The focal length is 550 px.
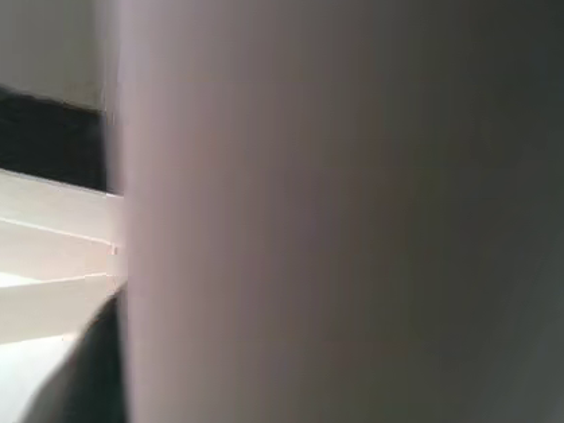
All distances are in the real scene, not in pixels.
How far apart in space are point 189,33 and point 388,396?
0.041m

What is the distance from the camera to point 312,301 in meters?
0.055

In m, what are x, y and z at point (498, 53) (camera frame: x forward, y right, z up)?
(0.049, 0.019, 0.014)

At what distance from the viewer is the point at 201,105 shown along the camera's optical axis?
0.050 m

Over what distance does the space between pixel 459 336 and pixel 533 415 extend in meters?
0.015

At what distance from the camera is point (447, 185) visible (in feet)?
0.170

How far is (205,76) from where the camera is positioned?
0.048 m

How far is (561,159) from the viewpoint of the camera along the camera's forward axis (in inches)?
2.04

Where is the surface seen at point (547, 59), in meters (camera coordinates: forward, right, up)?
(0.049, 0.023, 0.013)

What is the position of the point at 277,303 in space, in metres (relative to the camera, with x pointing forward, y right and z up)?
(0.056, -0.001, -0.009)

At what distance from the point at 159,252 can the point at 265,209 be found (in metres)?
0.014

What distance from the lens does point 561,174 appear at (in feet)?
0.172

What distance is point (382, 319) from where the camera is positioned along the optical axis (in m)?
0.056

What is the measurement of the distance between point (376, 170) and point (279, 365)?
2.3 cm

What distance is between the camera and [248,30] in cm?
4.9

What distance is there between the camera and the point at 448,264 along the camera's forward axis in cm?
5.4
